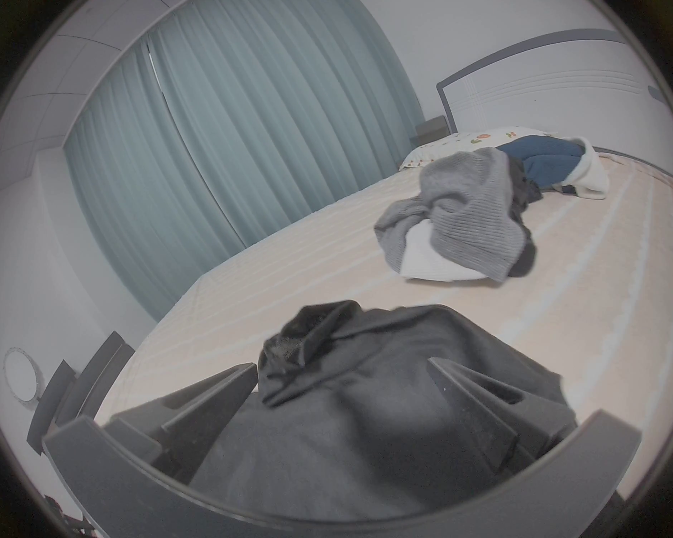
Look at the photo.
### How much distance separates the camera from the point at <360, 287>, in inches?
Around 10.1 in

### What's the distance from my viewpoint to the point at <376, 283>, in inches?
Around 9.9 in

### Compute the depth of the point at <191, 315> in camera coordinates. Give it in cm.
Around 51.2 cm

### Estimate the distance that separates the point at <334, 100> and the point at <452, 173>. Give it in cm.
Around 131.3 cm

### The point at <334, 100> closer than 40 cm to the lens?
No

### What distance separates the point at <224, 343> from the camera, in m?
Around 0.288 m

